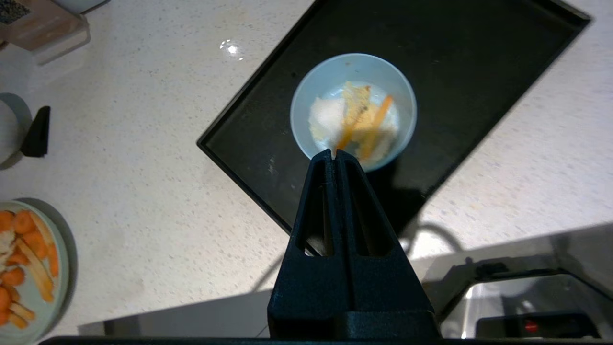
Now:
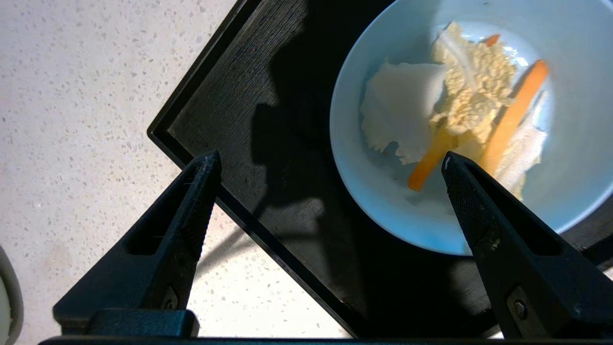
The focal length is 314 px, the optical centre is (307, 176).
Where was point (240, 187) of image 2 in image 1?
[245, 174]
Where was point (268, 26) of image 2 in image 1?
[265, 90]
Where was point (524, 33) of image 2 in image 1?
[376, 82]
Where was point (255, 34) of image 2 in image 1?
[258, 94]
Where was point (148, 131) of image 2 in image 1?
[197, 143]
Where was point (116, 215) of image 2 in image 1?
[163, 204]
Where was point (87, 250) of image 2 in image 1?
[138, 232]
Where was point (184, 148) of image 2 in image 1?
[214, 154]
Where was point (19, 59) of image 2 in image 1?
[124, 115]
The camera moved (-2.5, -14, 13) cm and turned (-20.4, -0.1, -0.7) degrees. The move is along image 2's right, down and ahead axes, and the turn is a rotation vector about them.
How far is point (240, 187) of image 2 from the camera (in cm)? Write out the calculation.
Same point in image 1: (245, 174)
Lens distortion: small
Corrected for the turn = (245, 174) rotated by (20.4, 0.1, 0.7) degrees = (242, 56)
Parallax in y = 56 − 187 = -131 px
Pixels from centre = 56 − 176 = -120 px
Depth = (focal length × move down − pixels from centre × move ahead) / parallax = (314 × (-14) − (-120) × 13) / (-131) = (-4396 − (-1560)) / (-131) = -2836 / (-131) = 21.6 cm
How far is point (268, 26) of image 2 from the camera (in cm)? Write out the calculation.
Same point in image 1: (265, 90)
Lens distortion: small
Corrected for the turn = (265, 90) rotated by (20.4, 0.1, 0.7) degrees = (260, -50)
Parallax in y = -50 − 26 = -76 px
Pixels from centre = -50 − 176 = -226 px
Depth = (focal length × move down − pixels from centre × move ahead) / parallax = (314 × (-14) − (-226) × 13) / (-76) = (-4396 − (-2938)) / (-76) = -1458 / (-76) = 19.2 cm
